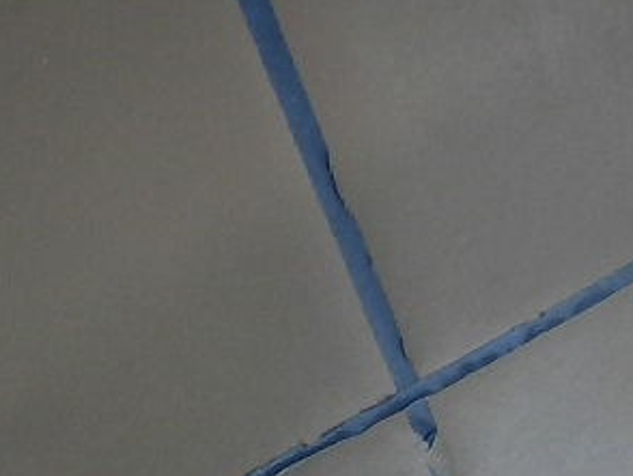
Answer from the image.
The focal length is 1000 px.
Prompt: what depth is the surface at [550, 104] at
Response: roughly 378 millimetres

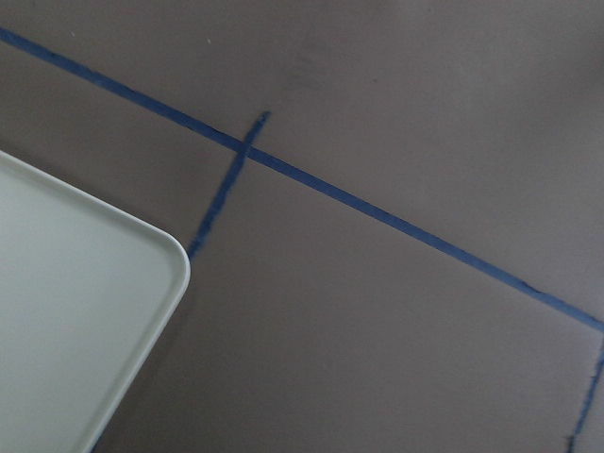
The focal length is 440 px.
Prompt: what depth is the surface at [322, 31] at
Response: roughly 385 millimetres

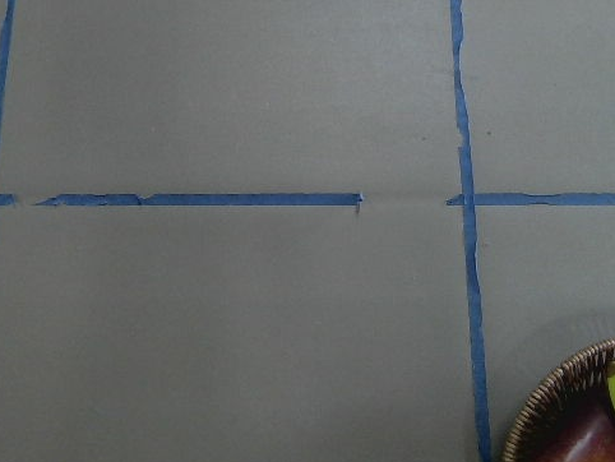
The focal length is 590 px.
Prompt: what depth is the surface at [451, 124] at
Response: roughly 495 millimetres

